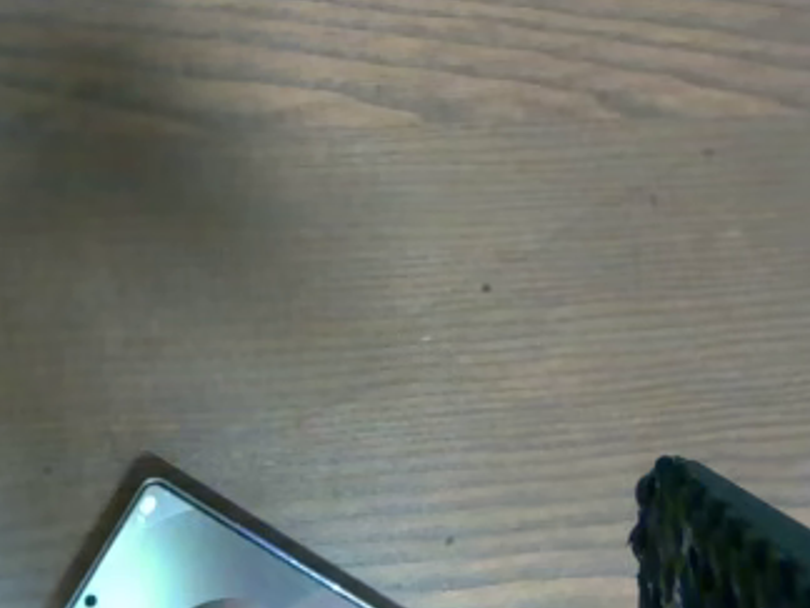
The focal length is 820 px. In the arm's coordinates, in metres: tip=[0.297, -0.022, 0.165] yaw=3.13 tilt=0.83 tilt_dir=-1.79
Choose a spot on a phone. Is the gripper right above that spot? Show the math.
Phone: pixel (208, 594)
Going straight down, the gripper lands at: (181, 510)
Offset right in the image ≈ 0.009 m
Offset up in the image ≈ -0.024 m
Image right, in the arm's axes = (cos(yaw), sin(yaw)) = (cos(3.13), sin(3.13)) = (-1.000, 0.012)
Image up, in the arm's axes = (-sin(yaw), cos(yaw)) = (-0.012, -1.000)
Move = offset right × image right + offset up × image up = 0.009 × (-1.000, 0.012) + (-0.024) × (-0.012, -1.000) = (-0.009, 0.024) m
Goal = tip + move = (0.297, -0.022) + (-0.009, 0.024) = (0.288, 0.002) m
Length of the move = √((-0.009)² + 0.024²) = 0.026 m
Lined up (within 0.02 m)? 0.026 ≥ 0.02, so no
